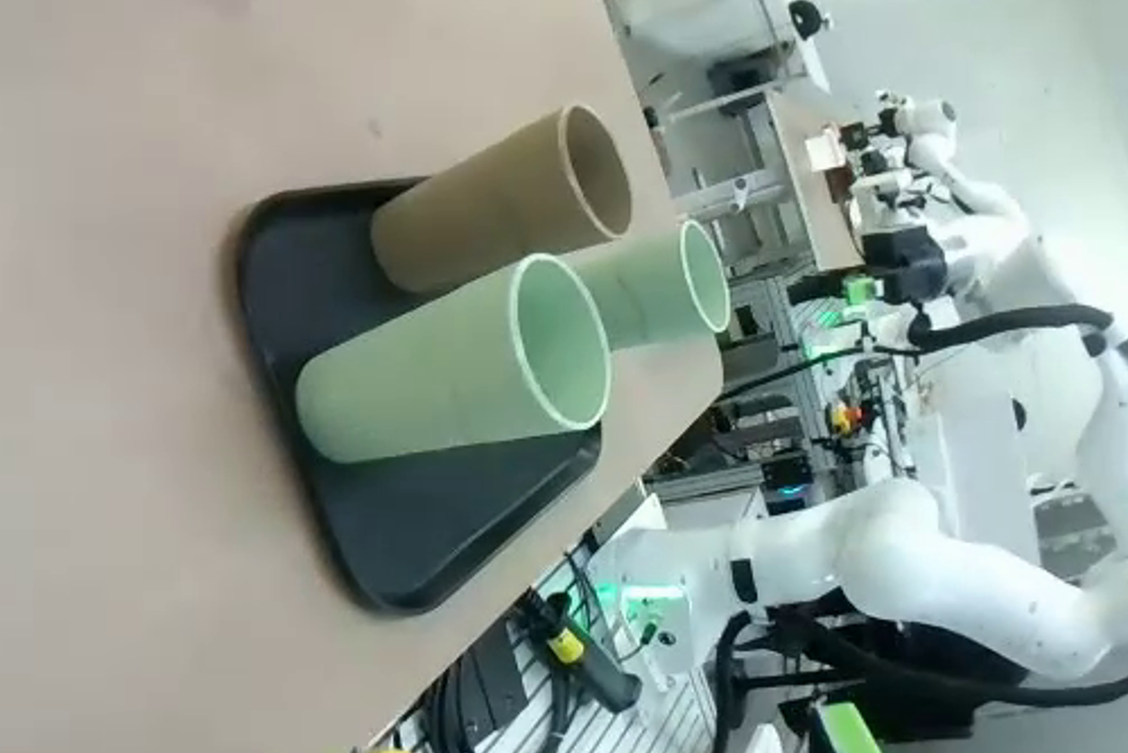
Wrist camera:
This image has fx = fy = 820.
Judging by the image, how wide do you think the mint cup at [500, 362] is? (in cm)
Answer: I'd put it at 7.2 cm.
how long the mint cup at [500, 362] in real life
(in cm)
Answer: Around 16.9 cm long.
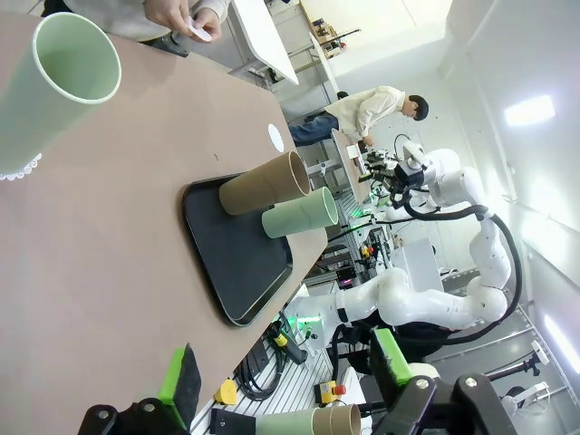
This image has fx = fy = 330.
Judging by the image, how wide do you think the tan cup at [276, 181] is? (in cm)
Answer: I'd put it at 7.1 cm.
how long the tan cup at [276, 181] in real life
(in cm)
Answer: Around 16.9 cm long.
